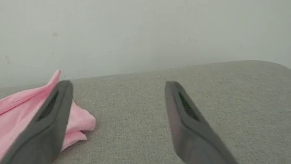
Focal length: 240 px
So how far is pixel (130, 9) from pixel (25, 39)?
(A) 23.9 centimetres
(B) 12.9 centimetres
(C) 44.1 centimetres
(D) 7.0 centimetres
A
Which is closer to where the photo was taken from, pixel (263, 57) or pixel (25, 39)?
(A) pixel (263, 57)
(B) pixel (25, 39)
B
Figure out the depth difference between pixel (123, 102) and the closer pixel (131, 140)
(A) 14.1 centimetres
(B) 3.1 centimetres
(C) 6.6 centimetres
C
